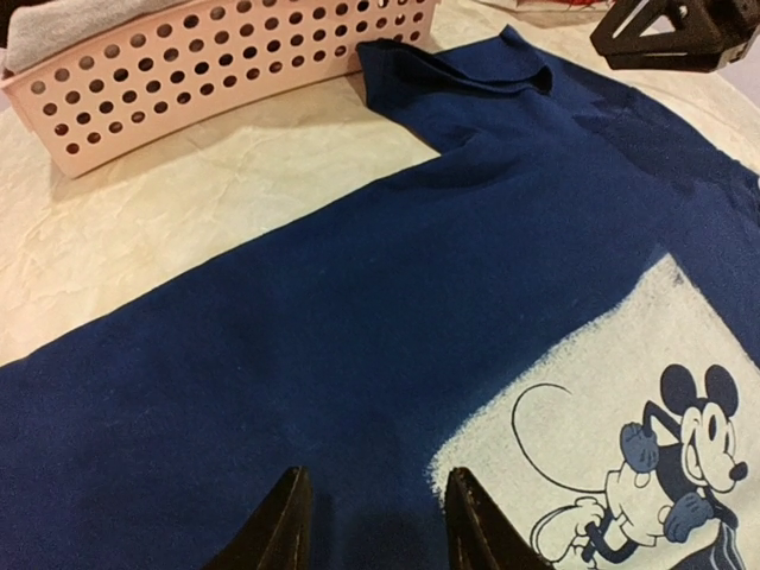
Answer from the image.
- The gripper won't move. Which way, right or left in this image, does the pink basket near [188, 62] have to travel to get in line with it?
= right
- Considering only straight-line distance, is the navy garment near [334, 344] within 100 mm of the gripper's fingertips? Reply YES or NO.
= YES
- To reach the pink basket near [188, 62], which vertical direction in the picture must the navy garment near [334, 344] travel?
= up
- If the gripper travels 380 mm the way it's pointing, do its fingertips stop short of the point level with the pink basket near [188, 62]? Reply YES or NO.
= NO
